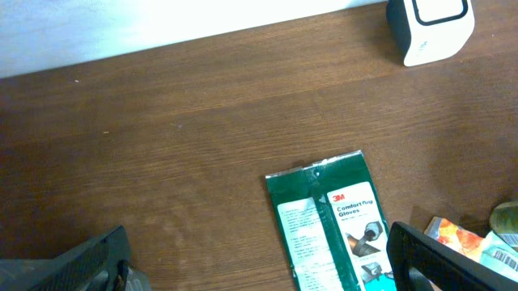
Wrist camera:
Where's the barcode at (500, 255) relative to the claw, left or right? That's right.
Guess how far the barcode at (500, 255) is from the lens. That's 12.0 in.
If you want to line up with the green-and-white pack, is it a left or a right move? The answer is right.
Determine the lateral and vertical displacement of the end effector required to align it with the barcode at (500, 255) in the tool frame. Shift 11.1 in to the right and 7.0 in down.
